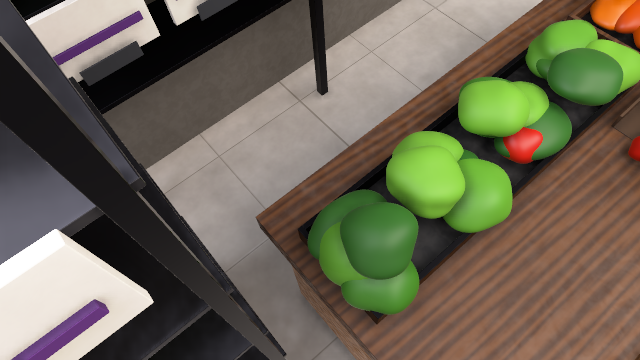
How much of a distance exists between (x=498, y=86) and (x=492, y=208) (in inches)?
15.13

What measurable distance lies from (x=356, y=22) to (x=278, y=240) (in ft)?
6.095

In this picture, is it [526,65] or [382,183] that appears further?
[526,65]

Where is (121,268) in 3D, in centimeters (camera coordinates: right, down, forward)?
(-36.6, 16.3, 82.2)

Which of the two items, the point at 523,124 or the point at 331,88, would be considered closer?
the point at 523,124

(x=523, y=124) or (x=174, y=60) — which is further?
(x=174, y=60)

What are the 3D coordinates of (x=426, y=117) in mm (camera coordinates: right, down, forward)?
(379, -222, 1584)

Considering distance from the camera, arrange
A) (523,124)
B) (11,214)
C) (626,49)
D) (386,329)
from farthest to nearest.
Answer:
(626,49) → (523,124) → (386,329) → (11,214)

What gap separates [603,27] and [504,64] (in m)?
0.413

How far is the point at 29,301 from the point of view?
396 millimetres

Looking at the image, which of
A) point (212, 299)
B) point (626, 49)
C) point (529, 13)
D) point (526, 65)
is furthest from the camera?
point (529, 13)

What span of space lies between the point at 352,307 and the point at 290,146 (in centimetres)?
144.4

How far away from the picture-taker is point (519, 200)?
140.7cm

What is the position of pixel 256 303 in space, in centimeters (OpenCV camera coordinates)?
(-30.6, 59.5, 214.6)

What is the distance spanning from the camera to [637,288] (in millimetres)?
1255

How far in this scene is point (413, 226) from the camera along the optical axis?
1163 millimetres

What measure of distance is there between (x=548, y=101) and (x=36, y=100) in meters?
1.472

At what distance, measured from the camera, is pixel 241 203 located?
2.416 m

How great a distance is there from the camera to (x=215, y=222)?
2369mm

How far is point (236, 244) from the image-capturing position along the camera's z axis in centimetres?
230.1

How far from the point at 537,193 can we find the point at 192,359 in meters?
1.130

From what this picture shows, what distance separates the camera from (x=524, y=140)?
136.7 cm

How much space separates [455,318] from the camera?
124.3 centimetres
